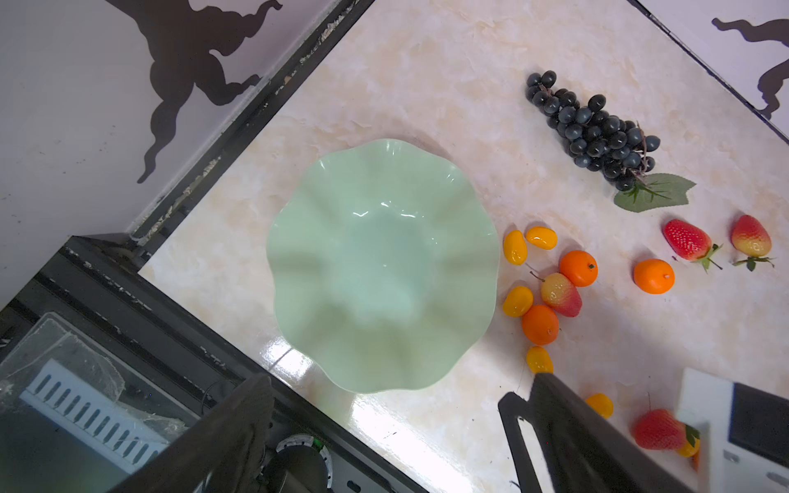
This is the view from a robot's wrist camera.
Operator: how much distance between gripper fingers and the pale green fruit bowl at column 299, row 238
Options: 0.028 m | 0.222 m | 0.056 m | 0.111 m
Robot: 0.222 m
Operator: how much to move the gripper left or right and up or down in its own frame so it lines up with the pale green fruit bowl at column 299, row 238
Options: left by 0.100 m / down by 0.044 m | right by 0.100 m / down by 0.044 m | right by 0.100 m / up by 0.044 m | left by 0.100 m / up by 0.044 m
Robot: left by 0.100 m / down by 0.044 m
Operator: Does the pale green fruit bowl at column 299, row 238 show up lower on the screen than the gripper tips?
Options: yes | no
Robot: no
